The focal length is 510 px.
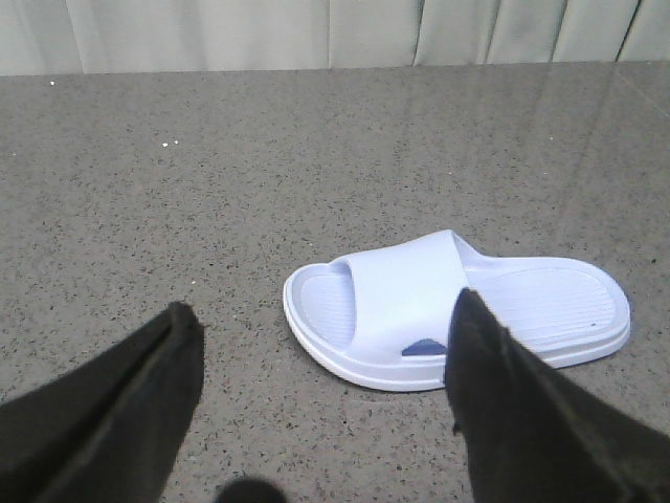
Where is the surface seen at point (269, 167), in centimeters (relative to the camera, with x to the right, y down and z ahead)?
(-6.6, -6.1, 51.4)

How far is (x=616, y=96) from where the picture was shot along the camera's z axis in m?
0.636

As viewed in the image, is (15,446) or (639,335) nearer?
(15,446)

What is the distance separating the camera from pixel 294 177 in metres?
0.501

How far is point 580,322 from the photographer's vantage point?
34.3 cm

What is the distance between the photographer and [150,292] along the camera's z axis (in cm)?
38.5

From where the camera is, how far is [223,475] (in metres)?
0.285

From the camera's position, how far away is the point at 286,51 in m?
0.673

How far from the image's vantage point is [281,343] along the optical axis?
352mm

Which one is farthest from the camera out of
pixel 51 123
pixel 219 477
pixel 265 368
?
pixel 51 123

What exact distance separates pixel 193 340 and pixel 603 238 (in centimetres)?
41.7

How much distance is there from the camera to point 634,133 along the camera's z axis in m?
0.567

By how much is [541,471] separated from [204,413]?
0.884ft

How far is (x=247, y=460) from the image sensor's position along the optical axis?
0.291 metres

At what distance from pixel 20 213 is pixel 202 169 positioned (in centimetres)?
16.1

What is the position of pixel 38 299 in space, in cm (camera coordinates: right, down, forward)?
(-21.8, 5.2, 38.0)

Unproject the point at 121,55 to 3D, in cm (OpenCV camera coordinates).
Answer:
(-27.2, -22.0, 65.7)

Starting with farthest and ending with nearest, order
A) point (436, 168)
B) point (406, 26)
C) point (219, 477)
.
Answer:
point (406, 26) > point (436, 168) > point (219, 477)

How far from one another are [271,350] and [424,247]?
0.124 m

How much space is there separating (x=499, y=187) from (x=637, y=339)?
0.185m

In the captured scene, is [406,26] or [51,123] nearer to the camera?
[51,123]

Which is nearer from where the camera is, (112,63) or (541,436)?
(541,436)

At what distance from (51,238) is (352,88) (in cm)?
38.5
